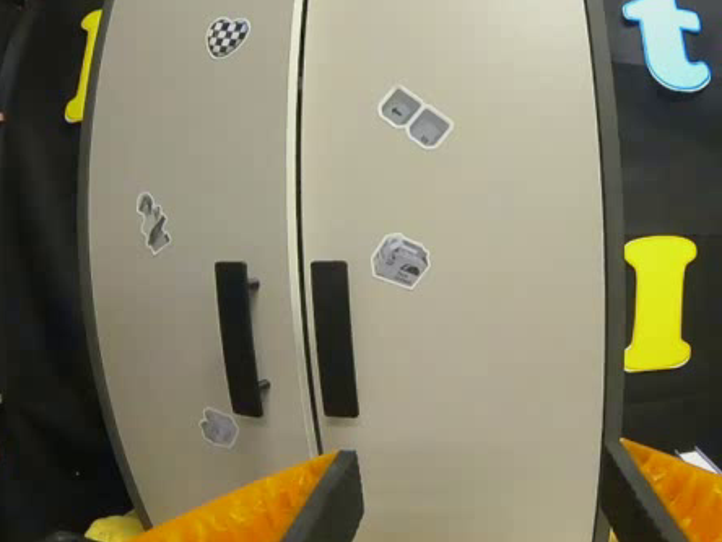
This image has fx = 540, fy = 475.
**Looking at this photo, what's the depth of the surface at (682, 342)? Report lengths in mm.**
906 millimetres.

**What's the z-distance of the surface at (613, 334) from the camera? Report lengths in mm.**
374 millimetres.

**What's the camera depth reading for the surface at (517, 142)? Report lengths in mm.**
369 millimetres.

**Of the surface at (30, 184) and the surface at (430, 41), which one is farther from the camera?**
The surface at (30, 184).

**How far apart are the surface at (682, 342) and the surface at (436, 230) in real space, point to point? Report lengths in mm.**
814 millimetres.

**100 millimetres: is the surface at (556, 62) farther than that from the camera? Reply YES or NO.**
YES.

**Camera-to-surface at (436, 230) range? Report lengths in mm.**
382 millimetres.

